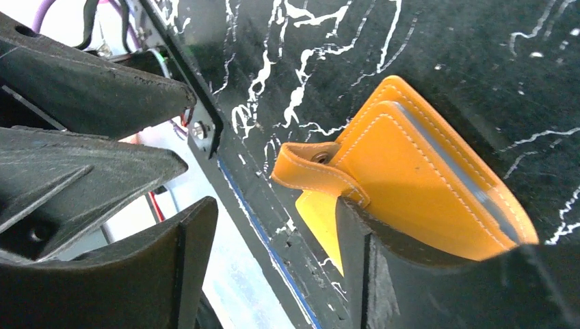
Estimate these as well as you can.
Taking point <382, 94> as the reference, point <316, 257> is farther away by 11 centimetres.
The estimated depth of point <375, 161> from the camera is 12 centimetres.
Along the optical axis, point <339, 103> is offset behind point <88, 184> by 3 centimetres.
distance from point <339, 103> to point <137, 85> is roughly 10 centimetres
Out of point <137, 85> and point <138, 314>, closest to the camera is point <138, 314>.
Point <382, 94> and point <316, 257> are 15 centimetres apart.
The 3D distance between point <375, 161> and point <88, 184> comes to 12 centimetres.
